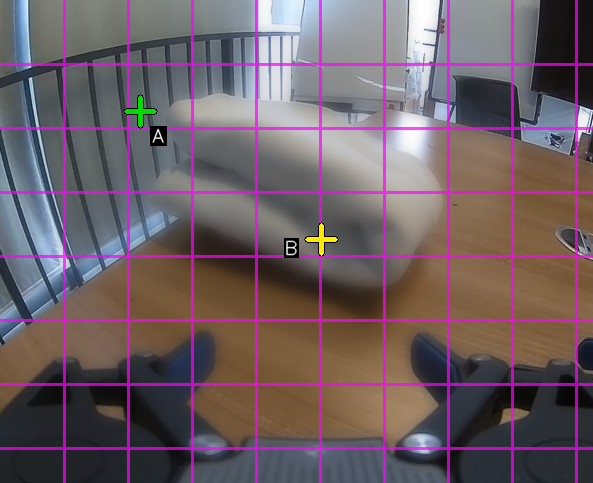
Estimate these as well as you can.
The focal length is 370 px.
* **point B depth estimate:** 27.6 cm
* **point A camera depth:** 106.5 cm
